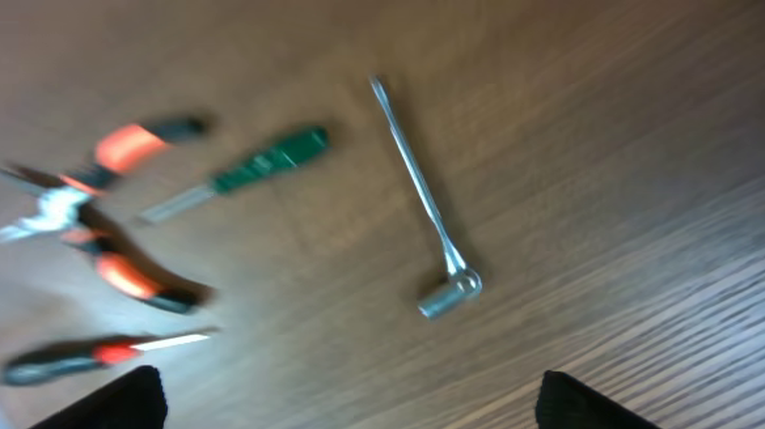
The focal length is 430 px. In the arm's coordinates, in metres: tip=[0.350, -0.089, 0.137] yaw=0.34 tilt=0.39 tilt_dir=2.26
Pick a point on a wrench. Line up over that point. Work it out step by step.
Wrench: at (422, 196)
Going straight down, the gripper lands at: (387, 279)
Offset right in the image ≈ 0.019 m
Offset up in the image ≈ 0.047 m
Image right, in the arm's axes = (cos(yaw), sin(yaw)) = (cos(0.34), sin(0.34)) = (0.943, 0.333)
Image up, in the arm's axes = (-sin(yaw), cos(yaw)) = (-0.333, 0.943)
Move = offset right × image right + offset up × image up = 0.019 × (0.943, 0.333) + 0.047 × (-0.333, 0.943) = (0.002, 0.051) m
Target = tip + move = (0.350, -0.089) + (0.002, 0.051) = (0.352, -0.038) m
Distance to move = √(0.002² + 0.051²) = 0.051 m
Lined up to begin with (within 0.02 m)? 0.051 ≥ 0.02, so no
